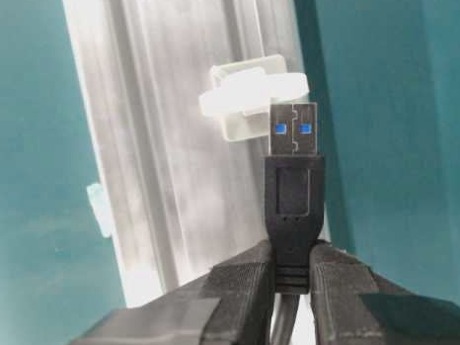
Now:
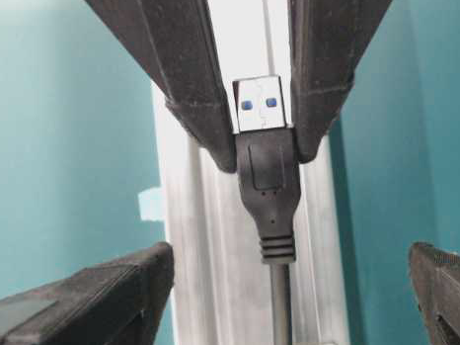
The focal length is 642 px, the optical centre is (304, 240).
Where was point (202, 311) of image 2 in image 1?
[108, 25]
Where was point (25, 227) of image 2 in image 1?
out of view
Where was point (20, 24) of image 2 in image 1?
out of view
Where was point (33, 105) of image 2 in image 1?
out of view
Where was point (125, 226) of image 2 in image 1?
out of view
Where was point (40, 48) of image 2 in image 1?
out of view
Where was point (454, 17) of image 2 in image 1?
out of view
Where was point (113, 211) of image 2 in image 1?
out of view
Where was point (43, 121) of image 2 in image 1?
out of view
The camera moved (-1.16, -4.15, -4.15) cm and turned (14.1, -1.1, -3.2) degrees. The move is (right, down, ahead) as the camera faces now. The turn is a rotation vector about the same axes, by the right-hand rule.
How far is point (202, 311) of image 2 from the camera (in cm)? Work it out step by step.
Match in image 1: (108, 25)
Lens distortion: small
Without the rotation = (108, 25) rotated by (-14.1, 1.1, 3.2) degrees = (138, 182)
Shift in y = 182 - 311 = -129 px
Pixels from centre = 182 - 240 = -58 px
Depth = (focal length * move down - pixels from centre * move ahead) / shift = (642 * (-4.15) - (-58) * (-4.15)) / (-129) = (-2664.3 - 240.7) / (-129) = -2905 / (-129) = 22.5 cm
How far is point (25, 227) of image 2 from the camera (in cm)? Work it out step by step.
Match in image 1: out of view, so can't triangulate
Depth ≈ 24.2 cm
